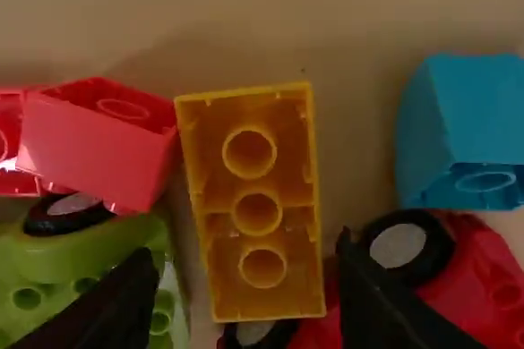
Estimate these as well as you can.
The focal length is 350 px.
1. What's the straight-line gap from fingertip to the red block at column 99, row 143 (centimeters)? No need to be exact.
5 cm
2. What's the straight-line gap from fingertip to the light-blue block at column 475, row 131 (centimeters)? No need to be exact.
6 cm
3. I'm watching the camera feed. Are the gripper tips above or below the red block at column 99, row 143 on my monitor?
below
